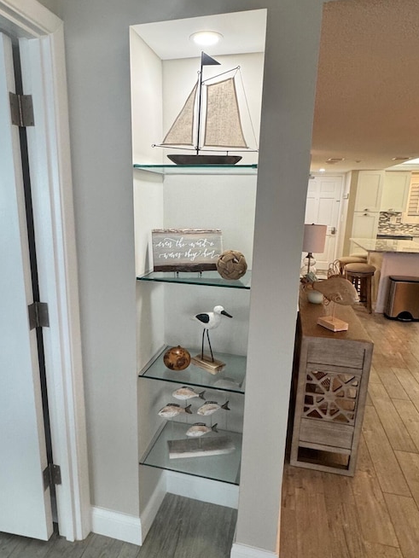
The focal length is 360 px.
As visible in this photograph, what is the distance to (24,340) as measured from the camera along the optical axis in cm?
141

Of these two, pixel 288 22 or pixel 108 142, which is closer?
pixel 288 22

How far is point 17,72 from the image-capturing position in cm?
128

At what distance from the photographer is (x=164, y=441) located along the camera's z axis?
1806mm

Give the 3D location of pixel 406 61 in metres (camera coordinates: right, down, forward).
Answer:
(0.88, -0.97, 1.66)

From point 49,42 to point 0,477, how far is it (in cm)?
183

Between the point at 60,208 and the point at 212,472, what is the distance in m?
1.34

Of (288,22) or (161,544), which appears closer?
(288,22)

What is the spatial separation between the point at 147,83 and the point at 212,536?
2.08 m

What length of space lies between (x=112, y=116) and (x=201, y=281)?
27.6 inches

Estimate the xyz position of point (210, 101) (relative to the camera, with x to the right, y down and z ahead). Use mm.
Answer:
(0, -675, 1360)

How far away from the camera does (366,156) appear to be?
512 cm

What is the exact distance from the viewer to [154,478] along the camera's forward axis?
1.82 m

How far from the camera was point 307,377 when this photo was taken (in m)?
2.21

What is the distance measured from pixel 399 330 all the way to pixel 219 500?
3.67m

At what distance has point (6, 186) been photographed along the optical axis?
1.28 meters

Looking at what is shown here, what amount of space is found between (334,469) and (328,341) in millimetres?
844

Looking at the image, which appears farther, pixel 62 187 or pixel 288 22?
pixel 62 187

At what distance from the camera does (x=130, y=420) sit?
1.56 meters

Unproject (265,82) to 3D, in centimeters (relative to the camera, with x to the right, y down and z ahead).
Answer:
(18, -63, 115)

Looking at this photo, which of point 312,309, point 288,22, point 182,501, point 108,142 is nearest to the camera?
point 288,22

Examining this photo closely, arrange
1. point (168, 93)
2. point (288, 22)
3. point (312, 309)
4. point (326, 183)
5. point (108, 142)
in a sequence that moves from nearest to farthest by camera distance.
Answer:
1. point (288, 22)
2. point (108, 142)
3. point (168, 93)
4. point (312, 309)
5. point (326, 183)

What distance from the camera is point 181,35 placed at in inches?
51.1
